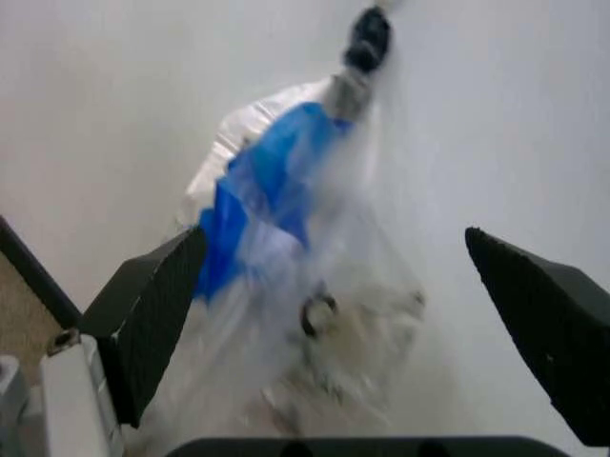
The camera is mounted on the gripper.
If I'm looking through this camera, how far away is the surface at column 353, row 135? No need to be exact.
About 35 centimetres.
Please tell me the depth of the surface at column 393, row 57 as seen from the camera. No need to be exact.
About 35 centimetres.
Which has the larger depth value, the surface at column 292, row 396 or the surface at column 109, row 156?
The surface at column 109, row 156.
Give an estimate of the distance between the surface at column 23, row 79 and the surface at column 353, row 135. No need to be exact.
About 69 centimetres.
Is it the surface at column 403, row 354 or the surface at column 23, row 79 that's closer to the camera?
The surface at column 403, row 354.
